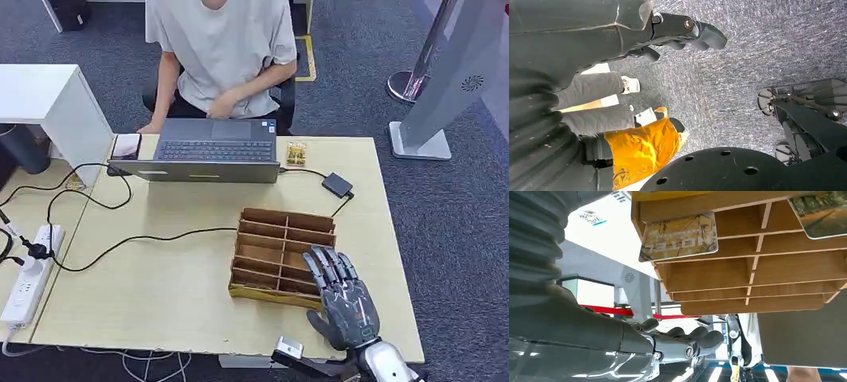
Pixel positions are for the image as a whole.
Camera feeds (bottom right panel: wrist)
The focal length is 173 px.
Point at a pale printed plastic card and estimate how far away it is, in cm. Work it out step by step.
Location: (680, 238)
Edges: (642, 242), (716, 231)
Apparent span = √((716 − 642)² + (242 − 231)²) = 75 px
True span ≈ 5.6 cm
Distance = focal length × true span / apparent span = 173 × 5.6 / 75 = 12.9 cm
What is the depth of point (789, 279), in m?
0.194
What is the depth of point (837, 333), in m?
0.271
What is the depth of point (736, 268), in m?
0.213
